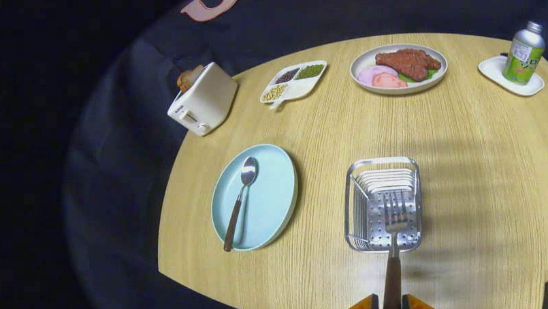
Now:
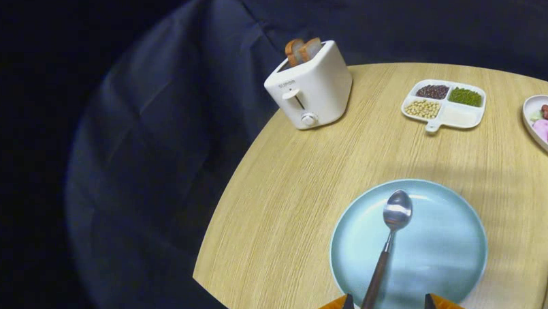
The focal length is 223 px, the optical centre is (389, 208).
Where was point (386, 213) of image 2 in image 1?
[242, 175]
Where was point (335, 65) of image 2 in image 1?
[216, 81]
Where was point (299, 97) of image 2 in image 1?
[190, 114]
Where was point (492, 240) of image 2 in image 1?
[314, 174]
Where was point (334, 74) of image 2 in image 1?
[214, 89]
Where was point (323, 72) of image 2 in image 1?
[202, 92]
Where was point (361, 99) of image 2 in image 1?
[241, 99]
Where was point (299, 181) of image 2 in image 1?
[202, 173]
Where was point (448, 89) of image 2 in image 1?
[299, 69]
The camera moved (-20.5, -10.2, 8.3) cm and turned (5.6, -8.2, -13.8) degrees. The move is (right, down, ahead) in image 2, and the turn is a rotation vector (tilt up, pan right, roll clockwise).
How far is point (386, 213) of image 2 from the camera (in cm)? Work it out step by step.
Match in image 1: (242, 175)
Lens distortion: too large to triangulate
Depth by eye ~ 32.5 cm
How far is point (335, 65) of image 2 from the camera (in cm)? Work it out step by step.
Match in image 1: (216, 81)
Lens distortion: too large to triangulate
Depth by eye ~ 38.1 cm
